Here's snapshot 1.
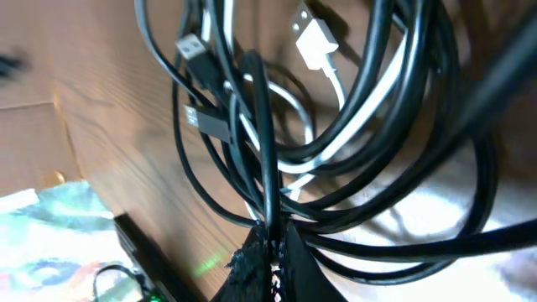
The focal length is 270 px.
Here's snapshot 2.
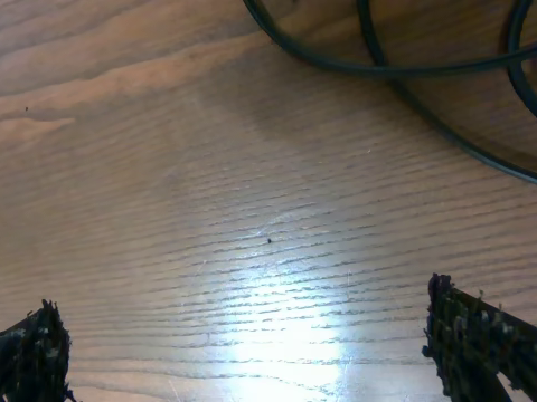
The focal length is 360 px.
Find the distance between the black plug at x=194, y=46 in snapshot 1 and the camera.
About 145 millimetres.
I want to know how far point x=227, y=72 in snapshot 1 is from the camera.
Somewhere near 125 millimetres.
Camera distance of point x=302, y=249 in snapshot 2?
Approximately 188 millimetres.
